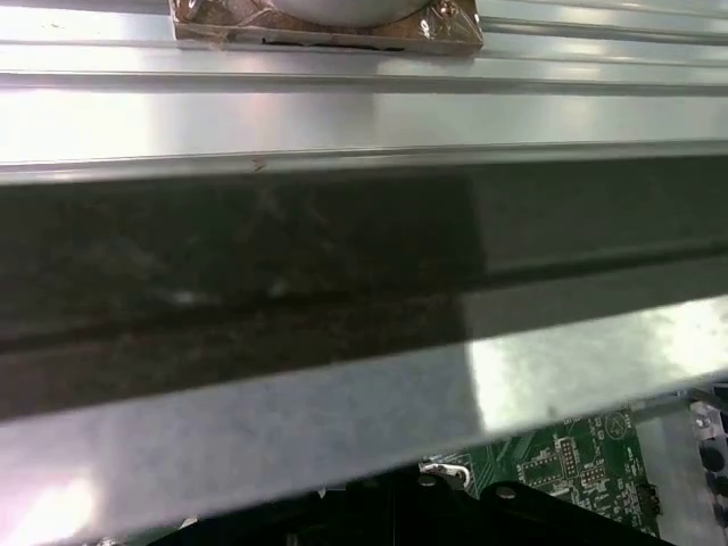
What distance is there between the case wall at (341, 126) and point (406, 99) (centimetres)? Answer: 4.1 cm
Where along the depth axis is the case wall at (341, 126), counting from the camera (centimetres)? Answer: 22.5 cm
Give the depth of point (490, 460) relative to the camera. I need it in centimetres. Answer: 18.9 cm
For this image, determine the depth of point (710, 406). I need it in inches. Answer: 9.3 in
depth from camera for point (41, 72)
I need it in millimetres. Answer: 190 mm
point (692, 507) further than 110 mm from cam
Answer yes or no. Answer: yes
